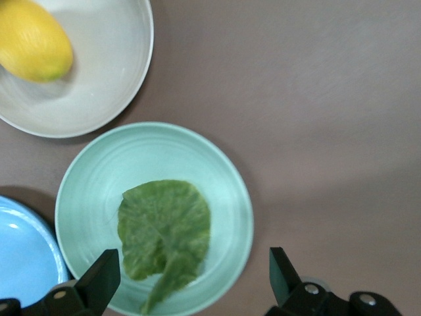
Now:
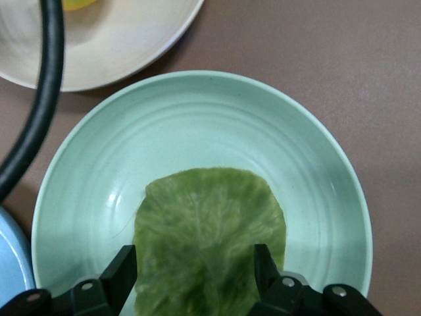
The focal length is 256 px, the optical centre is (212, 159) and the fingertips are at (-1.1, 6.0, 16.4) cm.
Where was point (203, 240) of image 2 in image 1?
[160, 223]
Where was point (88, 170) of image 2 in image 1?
[84, 184]
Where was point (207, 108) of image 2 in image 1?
[157, 141]
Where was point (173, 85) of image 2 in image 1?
[133, 130]
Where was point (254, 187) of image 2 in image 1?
[189, 190]
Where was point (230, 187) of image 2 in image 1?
[175, 191]
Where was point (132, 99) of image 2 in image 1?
[108, 139]
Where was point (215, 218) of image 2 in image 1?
[166, 209]
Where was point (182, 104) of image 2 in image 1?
[141, 139]
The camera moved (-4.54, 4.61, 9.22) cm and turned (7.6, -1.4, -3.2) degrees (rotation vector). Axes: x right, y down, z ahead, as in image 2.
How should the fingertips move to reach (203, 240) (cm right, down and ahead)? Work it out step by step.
Match in image 1: (160, 223)
Lens distortion: small
Corrected for the turn = (160, 223) rotated by (-7.6, 1.4, 3.2) degrees = (160, 257)
Shift in x = 160 − 203 = -43 px
Pixels from centre = 160 − 212 = -52 px
Depth = (focal length × move right − pixels from centre × move ahead) / shift = (256 × (-4.54) − (-52) × 9.22) / (-43) = (-1162.24 − (-479.44)) / (-43) = -682.8 / (-43) = 15.9 cm
Right of the camera = (x − centre x) × depth / focal length = (203 − 212) × 15.9 / 256 = -0.6 cm
Down from the camera = (y − centre y) × depth / focal length = (240 − 159) × 15.9 / 256 = 5.0 cm
Offset = (right, down, depth) − fingertips = (-0.6, 5.0, 15.9) − (-1.1, 6.0, 16.4) = (0.5, -1.0, -0.5) cm
Between the fingers? yes
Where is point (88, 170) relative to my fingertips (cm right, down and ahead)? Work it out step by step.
Match in image 1: (84, 184)
Lens distortion: small
Corrected for the turn = (84, 184) rotated by (-7.6, 1.4, 3.2) degrees = (87, 211)
Shift in y = 211 − 170 = 41 px
Pixels from centre = 211 − 159 = 52 px
Depth = (focal length × move down − pixels from centre × move ahead) / shift = (256 × 4.61 − 52 × 9.22) / 41 = (1180.16 − 479.44) / 41 = 700.72 / 41 = 17.1 cm
Right of the camera = (x − centre x) × depth / focal length = (88 − 212) × 17.1 / 256 = -8.3 cm
Down from the camera = (y − centre y) × depth / focal length = (170 − 159) × 17.1 / 256 = 0.7 cm
Offset = (right, down, depth) − fingertips = (-8.3, 0.7, 17.1) − (-1.1, 6.0, 16.4) = (-7.2, -5.3, 0.7) cm
Between the fingers? no
